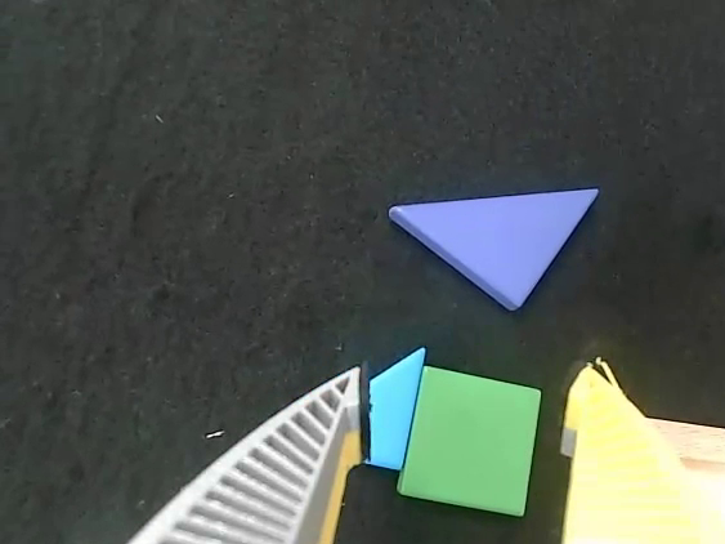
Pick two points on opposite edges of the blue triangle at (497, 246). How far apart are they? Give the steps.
Physical span ≈ 3.2 cm
Edges: (493, 197), (502, 305)
Span in pixels = √((502 - 493)² + (305 - 197)²) = 108 px
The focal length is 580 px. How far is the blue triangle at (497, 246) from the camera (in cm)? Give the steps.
Distance = focal length × physical span / span in pixels = 580 × 3.2 / 108 = 17.2 cm
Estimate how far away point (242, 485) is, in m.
0.094
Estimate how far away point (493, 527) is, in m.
0.164
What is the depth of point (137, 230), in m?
0.164
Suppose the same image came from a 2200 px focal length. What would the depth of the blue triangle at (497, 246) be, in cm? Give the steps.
Distance = focal length × physical span / span in pixels = 2200 × 3.2 / 108 = 65.2 cm
